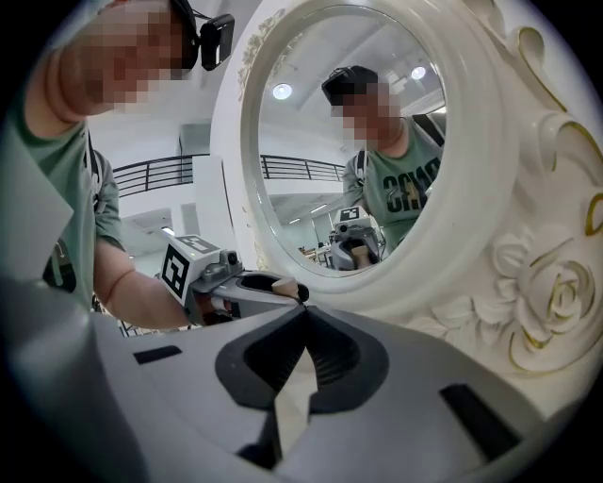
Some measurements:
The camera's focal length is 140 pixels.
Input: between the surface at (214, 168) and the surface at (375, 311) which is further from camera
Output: The surface at (214, 168).
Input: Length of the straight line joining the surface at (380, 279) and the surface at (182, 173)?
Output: 440.5 centimeters.
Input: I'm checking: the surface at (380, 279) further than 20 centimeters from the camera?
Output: No.
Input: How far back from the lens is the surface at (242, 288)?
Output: 15.8 centimeters.
